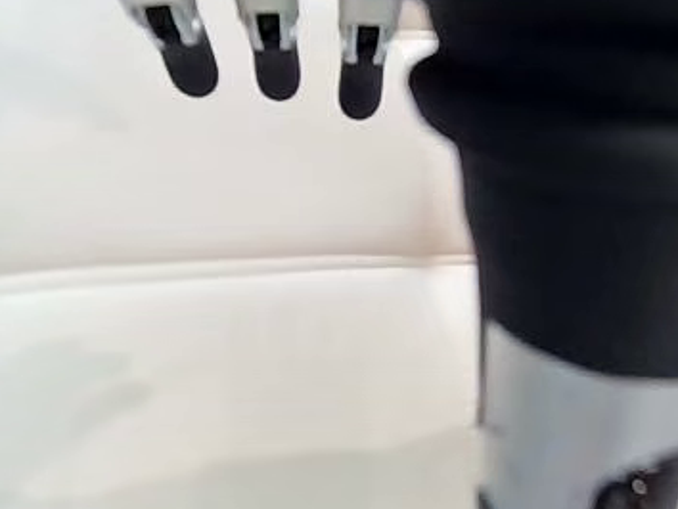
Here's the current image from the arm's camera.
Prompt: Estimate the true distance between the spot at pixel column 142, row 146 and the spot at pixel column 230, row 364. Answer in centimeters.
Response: About 10.7 centimeters, straight-line.

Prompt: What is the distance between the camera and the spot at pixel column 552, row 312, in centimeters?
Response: 5.7 centimeters, roughly.

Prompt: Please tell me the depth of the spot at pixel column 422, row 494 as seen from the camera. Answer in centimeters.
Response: The spot at pixel column 422, row 494 sits about 31.5 centimeters away.

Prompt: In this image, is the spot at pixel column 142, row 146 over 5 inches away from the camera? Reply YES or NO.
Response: YES

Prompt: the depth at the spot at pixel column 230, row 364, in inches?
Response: I'd say 10.5 inches.

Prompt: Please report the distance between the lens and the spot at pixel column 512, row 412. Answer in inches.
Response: Close to 2.6 inches.

